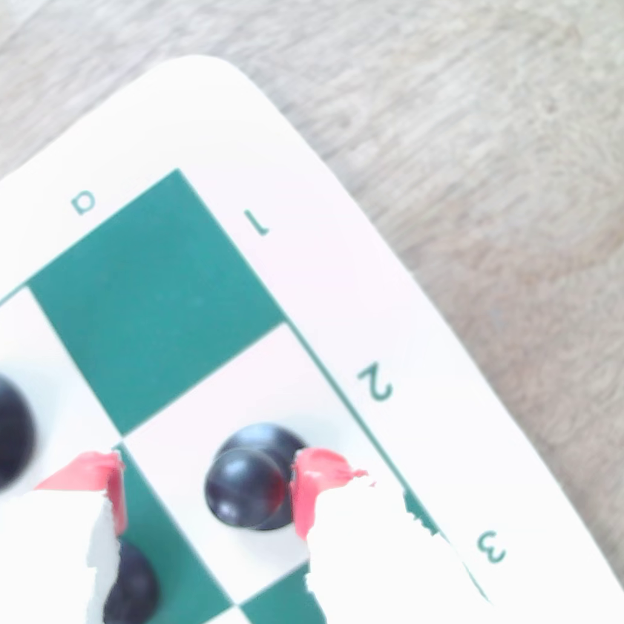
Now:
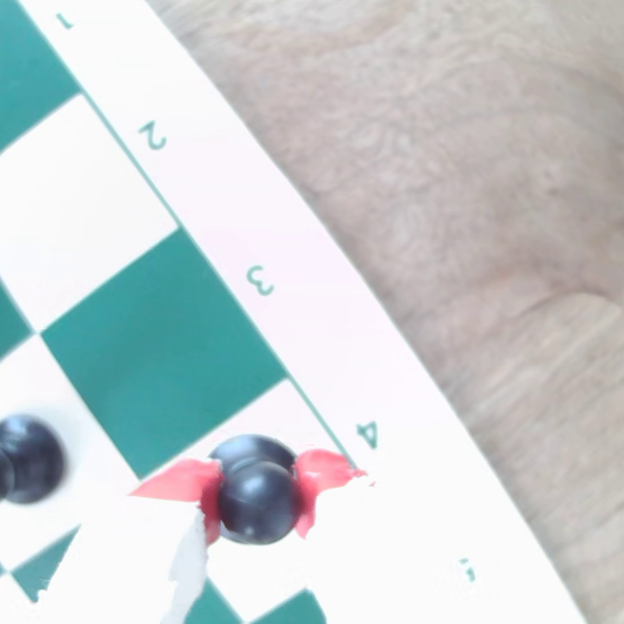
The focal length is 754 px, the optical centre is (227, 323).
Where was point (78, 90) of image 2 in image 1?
[282, 318]
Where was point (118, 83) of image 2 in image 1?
[330, 312]
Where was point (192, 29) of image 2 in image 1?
[414, 244]
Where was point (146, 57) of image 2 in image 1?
[362, 279]
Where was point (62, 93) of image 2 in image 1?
[261, 321]
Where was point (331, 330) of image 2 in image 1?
[557, 592]
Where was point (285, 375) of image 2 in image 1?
out of view
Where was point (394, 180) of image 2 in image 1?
out of view
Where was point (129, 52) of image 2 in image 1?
[342, 272]
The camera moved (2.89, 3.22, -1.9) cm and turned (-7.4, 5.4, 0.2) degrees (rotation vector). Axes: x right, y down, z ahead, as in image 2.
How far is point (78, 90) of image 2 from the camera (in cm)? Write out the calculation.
In image 1: (282, 318)
Lens distortion: too large to triangulate
Estimated depth ~ 15.2 cm
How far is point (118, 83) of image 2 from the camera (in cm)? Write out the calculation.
In image 1: (330, 312)
Lens distortion: too large to triangulate
Estimated depth ~ 15.1 cm
